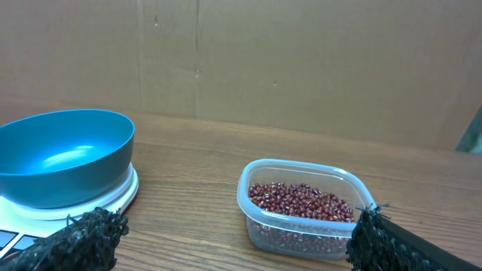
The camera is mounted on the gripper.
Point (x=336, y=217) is 4.1 cm above the table.
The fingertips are 17.8 cm off the table.
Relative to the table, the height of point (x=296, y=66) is 15.4 cm.
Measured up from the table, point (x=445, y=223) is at 0.0 cm.
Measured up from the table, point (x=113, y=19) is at 21.9 cm.
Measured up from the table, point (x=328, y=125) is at 2.3 cm.
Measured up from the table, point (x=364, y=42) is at 21.9 cm.
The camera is 25.1 cm above the table.
